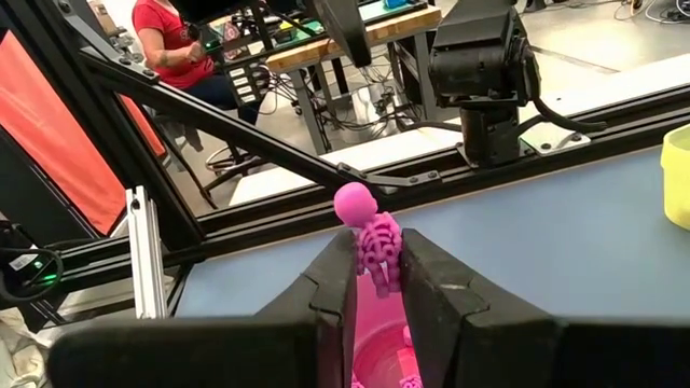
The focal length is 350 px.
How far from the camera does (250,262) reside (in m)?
0.396

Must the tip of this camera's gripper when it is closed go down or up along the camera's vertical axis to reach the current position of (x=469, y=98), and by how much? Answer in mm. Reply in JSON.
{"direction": "up", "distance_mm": 112}

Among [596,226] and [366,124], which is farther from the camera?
[366,124]

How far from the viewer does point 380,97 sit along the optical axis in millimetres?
2472

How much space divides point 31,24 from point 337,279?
351mm

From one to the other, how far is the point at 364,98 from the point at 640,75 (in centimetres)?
217.0

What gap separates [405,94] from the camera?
2.230 m

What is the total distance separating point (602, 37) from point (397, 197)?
134.18 inches

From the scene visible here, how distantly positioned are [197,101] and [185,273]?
198 millimetres

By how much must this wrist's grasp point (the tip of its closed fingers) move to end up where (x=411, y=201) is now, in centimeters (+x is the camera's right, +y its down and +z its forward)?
(6.6, -1.0, 28.4)

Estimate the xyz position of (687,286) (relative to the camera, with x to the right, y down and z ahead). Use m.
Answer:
(0.226, 0.061, 0.229)

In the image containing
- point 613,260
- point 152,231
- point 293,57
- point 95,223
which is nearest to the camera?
point 613,260

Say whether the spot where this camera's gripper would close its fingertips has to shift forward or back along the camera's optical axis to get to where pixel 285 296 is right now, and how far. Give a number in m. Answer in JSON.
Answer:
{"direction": "back", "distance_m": 0.044}

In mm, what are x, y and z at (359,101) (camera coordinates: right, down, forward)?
(120, -678, 2604)

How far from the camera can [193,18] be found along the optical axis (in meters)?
0.162

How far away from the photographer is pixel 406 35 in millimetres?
1483

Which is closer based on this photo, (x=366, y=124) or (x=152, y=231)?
(x=152, y=231)

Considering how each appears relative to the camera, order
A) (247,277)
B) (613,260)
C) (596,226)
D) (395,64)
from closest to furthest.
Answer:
1. (613,260)
2. (596,226)
3. (247,277)
4. (395,64)

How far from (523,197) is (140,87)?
0.386m

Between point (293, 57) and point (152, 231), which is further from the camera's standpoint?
point (293, 57)

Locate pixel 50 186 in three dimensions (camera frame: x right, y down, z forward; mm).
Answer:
(-1631, -34, 1929)

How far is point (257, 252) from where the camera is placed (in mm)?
409

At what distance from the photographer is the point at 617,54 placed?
8.084 feet

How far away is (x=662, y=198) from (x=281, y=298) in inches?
14.43

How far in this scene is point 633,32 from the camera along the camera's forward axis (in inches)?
106.09

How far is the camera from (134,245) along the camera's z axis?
336 millimetres

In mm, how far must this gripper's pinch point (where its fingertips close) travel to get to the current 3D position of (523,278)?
212
